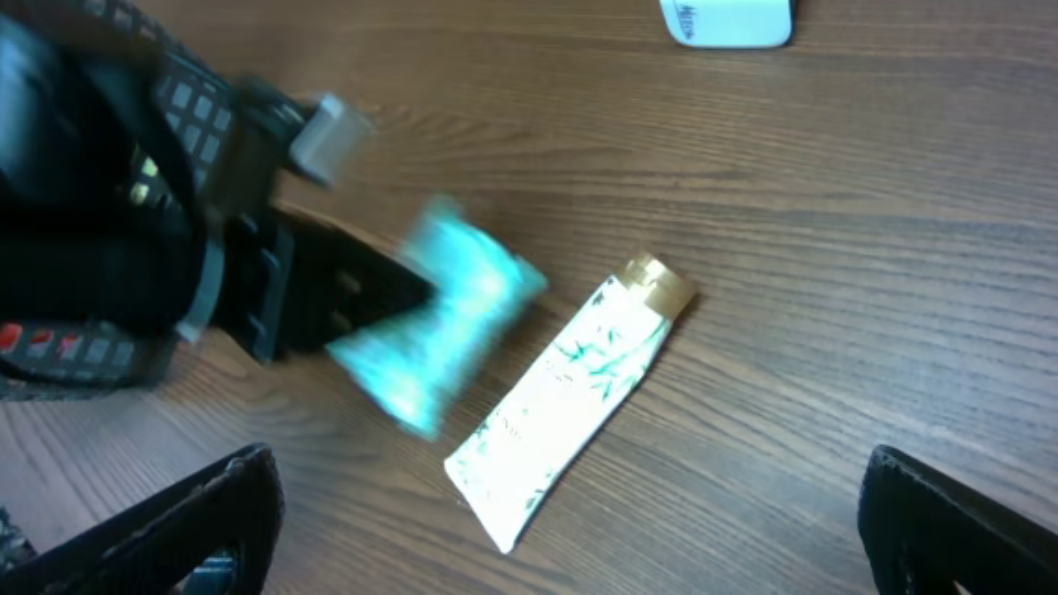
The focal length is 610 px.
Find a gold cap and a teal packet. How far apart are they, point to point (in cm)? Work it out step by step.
Gold cap: pixel (666, 290), depth ~ 36.9 cm
Teal packet: pixel (413, 356), depth ~ 37.9 cm
Gap in the image plane ~ 16.2 cm
Depth gap = 37.9 - 36.9 = 1.0 cm
Straight-line distance = sqrt(gap in the image plane**2 + depth gap**2) = sqrt(16.2**2 + 1.0**2) = 16.2 cm
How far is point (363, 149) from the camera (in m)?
0.590
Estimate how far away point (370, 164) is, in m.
0.579
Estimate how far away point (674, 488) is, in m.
0.364
